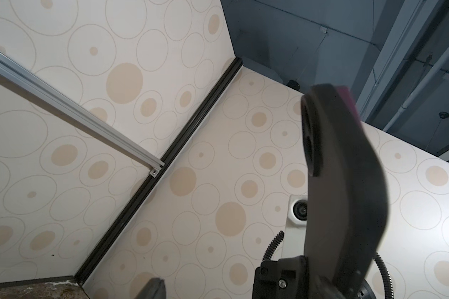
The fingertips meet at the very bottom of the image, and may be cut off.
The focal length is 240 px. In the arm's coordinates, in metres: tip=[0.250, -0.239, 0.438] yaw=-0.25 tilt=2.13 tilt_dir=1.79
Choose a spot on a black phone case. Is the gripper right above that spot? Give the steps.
Black phone case: at (345, 199)
Where the gripper would land: (234, 292)
Error right in the picture ~ 0.012 m
Error up in the picture ~ -0.023 m (measured in the arm's xy plane; from this camera angle, the point appears above the landing spot)
Picture right, in the arm's axes = (cos(yaw), sin(yaw)) = (cos(-0.25), sin(-0.25)) = (0.969, -0.247)
Picture up, in the arm's axes = (-sin(yaw), cos(yaw)) = (0.247, 0.969)
Move = error right * picture right + error up * picture up = 0.012 * (0.969, -0.247) + (-0.023) * (0.247, 0.969) = (0.006, -0.025) m
Target = tip + move = (0.250, -0.239) + (0.006, -0.025) = (0.256, -0.264) m
Distance to move = sqrt(0.006**2 + (-0.025)**2) = 0.026 m
Lined up (within 0.02 m)? 0.026 >= 0.02, so no
